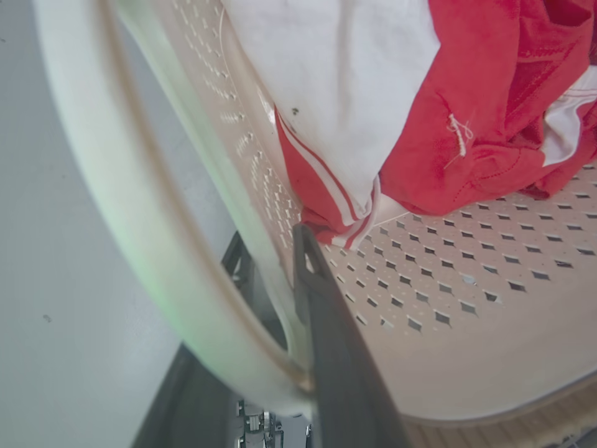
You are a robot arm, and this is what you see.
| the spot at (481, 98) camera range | 177 mm |
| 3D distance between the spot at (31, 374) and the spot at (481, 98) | 680 mm |
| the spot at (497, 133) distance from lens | 191 mm |
